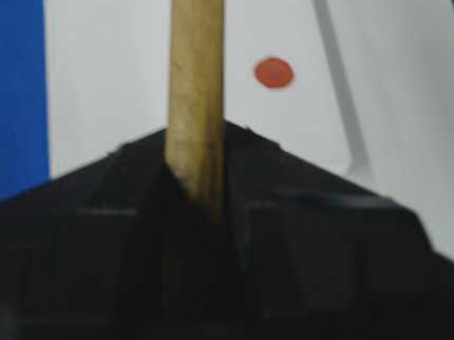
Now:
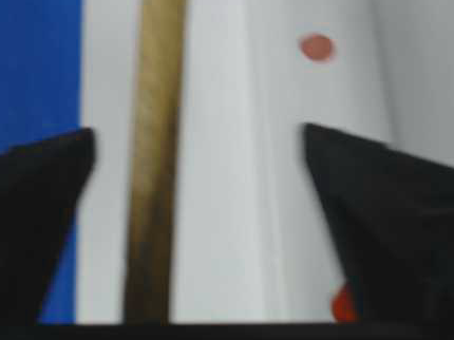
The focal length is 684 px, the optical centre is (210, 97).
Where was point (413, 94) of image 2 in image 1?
out of view
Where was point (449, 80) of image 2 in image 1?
out of view
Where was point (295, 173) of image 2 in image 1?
out of view
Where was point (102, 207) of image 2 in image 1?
[58, 39]
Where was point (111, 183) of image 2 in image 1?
[64, 21]
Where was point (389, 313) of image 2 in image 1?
on the gripper
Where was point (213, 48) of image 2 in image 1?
out of view
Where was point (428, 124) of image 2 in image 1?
out of view
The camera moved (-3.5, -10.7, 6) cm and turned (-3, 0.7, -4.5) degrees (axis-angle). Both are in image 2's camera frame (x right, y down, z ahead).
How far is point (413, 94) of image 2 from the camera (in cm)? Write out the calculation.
Same point in image 1: out of view, so can't triangulate
Depth by eye ≈ 33.6 cm
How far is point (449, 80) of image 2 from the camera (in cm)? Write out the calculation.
Same point in image 1: out of view, so can't triangulate
Depth by eye ≈ 34.0 cm
